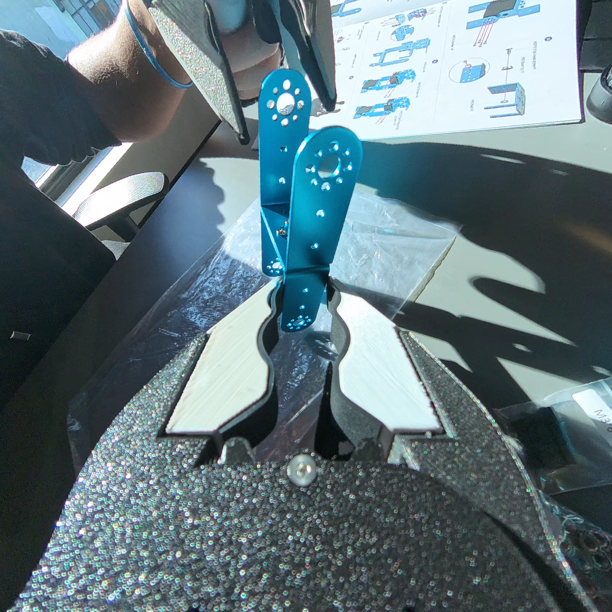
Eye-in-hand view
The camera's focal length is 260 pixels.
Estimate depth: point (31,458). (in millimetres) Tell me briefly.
Roughly 209 mm.
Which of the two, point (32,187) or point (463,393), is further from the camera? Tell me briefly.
Point (32,187), by depth.
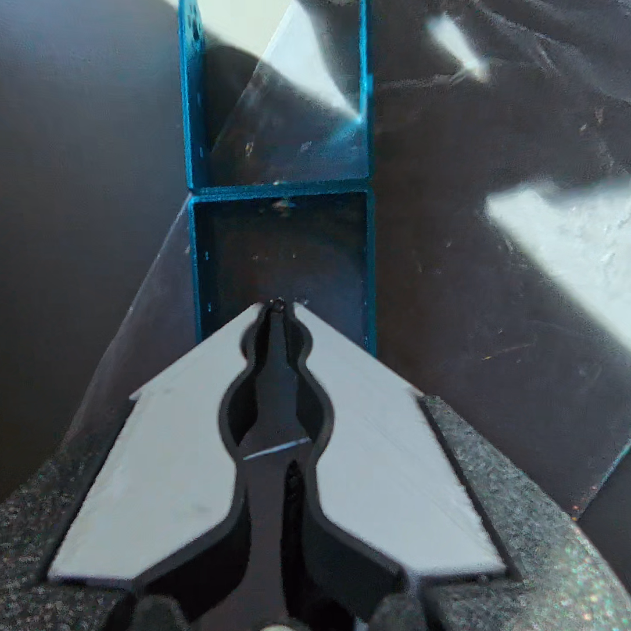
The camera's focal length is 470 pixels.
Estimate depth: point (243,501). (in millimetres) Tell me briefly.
Roughly 71 mm.
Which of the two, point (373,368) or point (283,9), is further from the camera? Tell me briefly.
Point (283,9), by depth.
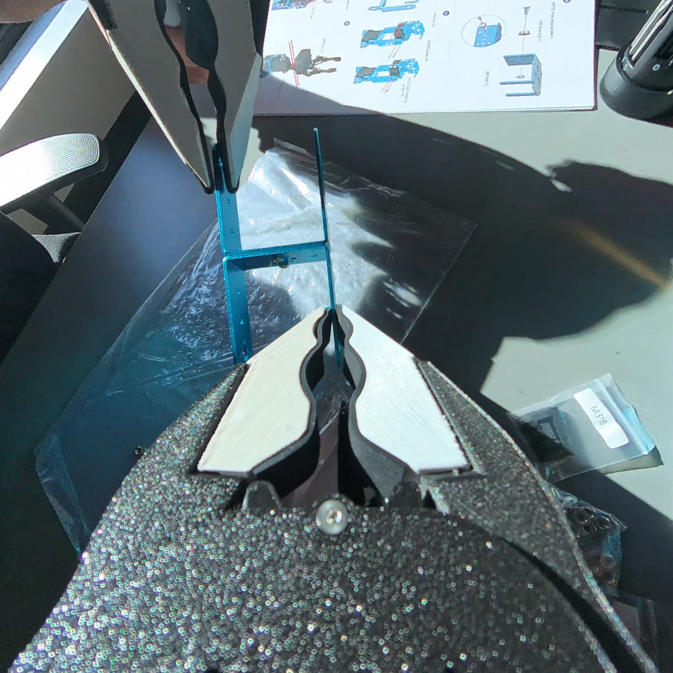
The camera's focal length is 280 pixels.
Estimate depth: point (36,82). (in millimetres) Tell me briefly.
Roughly 1046 mm.
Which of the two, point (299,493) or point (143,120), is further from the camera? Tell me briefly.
Point (143,120), by depth.
